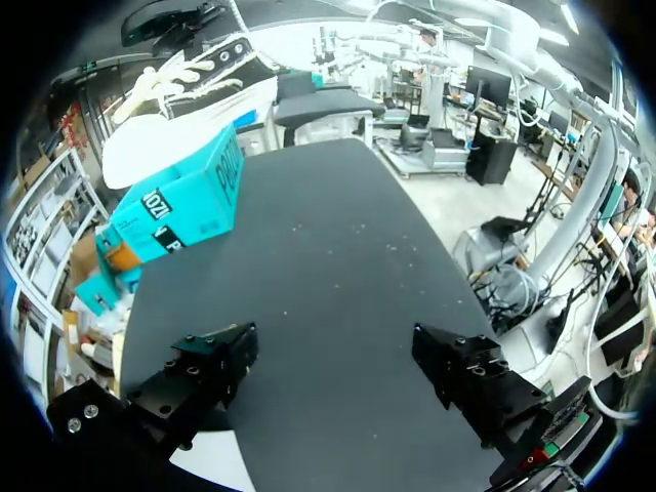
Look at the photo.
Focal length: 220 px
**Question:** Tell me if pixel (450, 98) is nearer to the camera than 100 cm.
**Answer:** no

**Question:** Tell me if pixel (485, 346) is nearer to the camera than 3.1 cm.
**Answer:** no

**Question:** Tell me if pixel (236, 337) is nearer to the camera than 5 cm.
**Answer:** no

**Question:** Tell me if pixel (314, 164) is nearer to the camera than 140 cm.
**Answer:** yes

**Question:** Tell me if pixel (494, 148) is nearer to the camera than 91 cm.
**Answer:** no

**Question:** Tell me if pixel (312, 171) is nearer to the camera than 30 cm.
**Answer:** no

